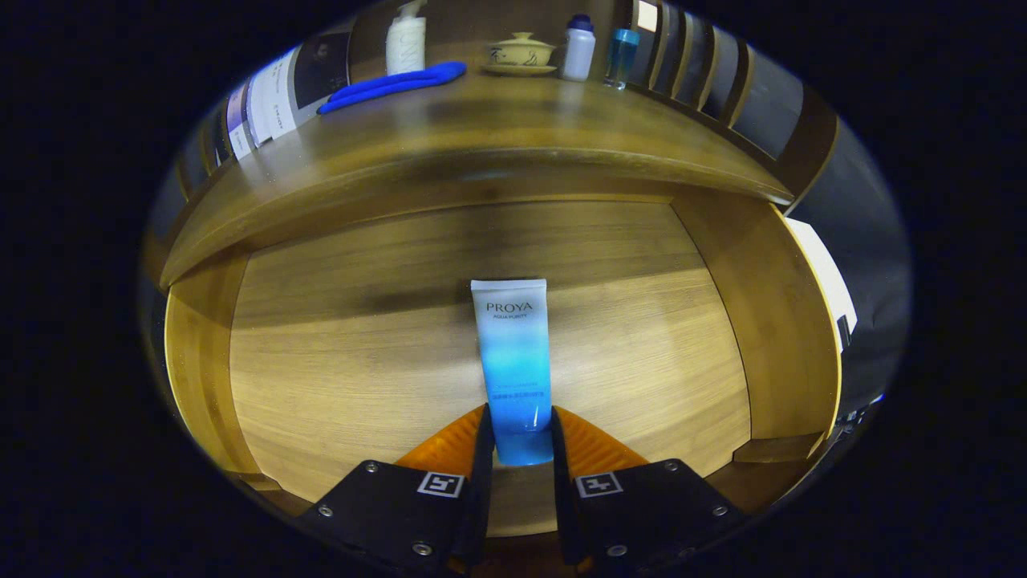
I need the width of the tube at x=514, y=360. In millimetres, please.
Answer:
33 millimetres
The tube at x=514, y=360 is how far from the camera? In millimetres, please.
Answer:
124 millimetres
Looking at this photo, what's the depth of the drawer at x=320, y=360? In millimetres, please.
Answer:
153 millimetres
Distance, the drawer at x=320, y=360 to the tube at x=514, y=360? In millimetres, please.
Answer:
154 millimetres
